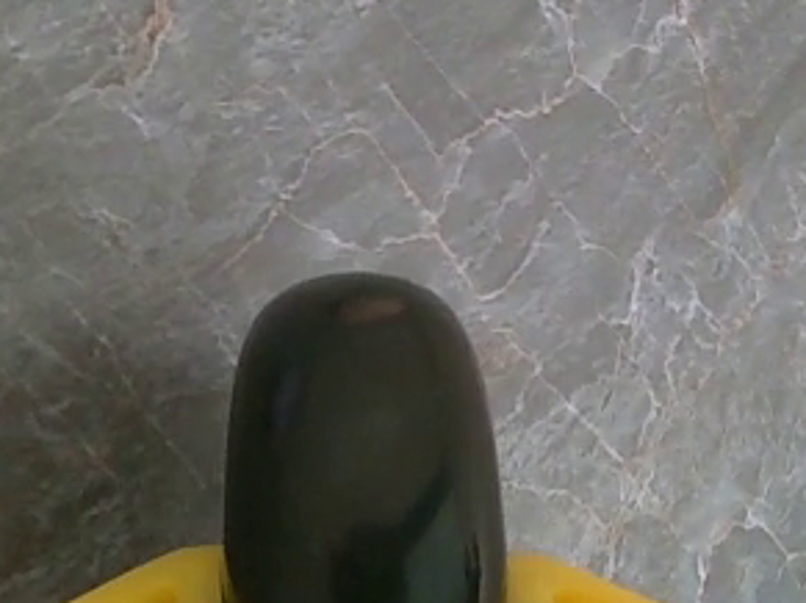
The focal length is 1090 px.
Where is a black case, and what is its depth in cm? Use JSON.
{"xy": [361, 518], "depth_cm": 7.0}
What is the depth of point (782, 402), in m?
0.191
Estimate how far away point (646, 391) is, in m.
0.168
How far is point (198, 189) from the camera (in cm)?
12.5
